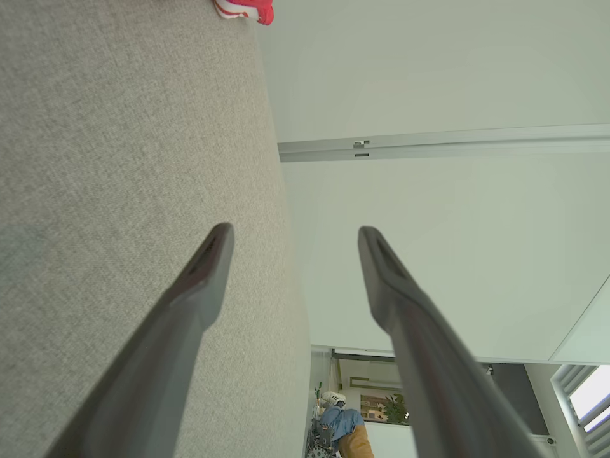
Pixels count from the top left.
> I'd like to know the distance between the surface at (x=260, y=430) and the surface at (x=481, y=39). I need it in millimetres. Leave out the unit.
712
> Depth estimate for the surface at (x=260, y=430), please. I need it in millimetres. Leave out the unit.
328
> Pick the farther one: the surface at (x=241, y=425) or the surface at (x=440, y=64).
surface at (x=440, y=64)
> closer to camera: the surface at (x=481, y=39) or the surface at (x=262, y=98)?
surface at (x=262, y=98)
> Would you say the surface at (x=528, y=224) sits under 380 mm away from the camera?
No
